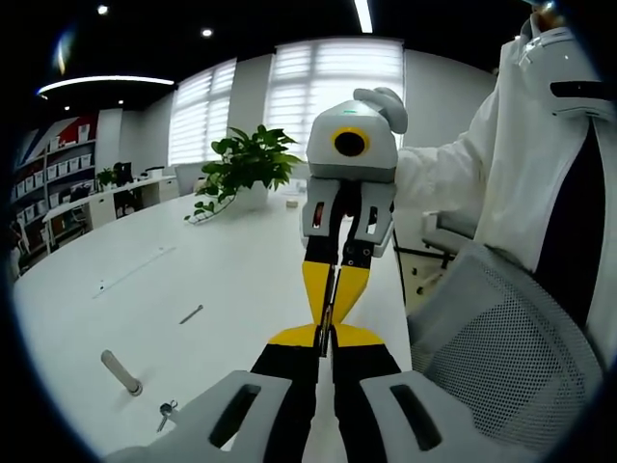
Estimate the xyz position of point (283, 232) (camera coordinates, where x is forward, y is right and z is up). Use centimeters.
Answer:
(61.7, -11.4, 0.7)

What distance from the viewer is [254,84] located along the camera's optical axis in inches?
84.79

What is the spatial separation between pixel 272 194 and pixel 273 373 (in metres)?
1.19

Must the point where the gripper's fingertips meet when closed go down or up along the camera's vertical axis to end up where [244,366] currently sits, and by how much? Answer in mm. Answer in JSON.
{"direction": "down", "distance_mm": 101}

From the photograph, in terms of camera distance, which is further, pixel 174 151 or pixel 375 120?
pixel 174 151

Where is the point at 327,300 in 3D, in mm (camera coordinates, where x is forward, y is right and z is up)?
(137, 4, -45)

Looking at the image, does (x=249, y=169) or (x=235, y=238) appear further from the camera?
(x=249, y=169)

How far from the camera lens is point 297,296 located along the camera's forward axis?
342mm

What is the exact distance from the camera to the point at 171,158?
3.01m

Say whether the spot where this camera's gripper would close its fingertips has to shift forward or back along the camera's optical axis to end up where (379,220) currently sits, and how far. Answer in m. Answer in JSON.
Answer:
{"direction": "forward", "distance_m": 0.044}

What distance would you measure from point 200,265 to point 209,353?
0.24 m

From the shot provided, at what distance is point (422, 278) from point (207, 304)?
6.332ft

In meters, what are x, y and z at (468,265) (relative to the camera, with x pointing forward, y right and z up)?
(0.225, 0.202, -0.042)

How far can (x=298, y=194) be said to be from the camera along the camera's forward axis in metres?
1.22

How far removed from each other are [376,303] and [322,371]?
0.17 meters

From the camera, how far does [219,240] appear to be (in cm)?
52.5

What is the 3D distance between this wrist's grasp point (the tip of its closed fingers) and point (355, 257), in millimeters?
57

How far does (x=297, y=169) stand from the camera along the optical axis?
7.776ft

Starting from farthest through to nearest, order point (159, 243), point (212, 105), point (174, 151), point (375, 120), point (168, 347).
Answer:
point (174, 151), point (212, 105), point (159, 243), point (168, 347), point (375, 120)

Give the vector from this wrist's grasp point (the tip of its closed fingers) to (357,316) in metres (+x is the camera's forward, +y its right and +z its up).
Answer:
(0.188, 0.054, -0.072)

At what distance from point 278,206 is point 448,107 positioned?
2253 millimetres

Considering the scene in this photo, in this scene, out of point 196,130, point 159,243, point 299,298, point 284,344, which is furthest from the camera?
point 196,130

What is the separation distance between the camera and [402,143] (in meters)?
1.97

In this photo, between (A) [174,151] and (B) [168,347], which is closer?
(B) [168,347]

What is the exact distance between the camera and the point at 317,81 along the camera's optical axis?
2012 mm

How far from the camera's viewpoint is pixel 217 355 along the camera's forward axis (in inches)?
8.00

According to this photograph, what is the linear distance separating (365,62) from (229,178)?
7.708ft
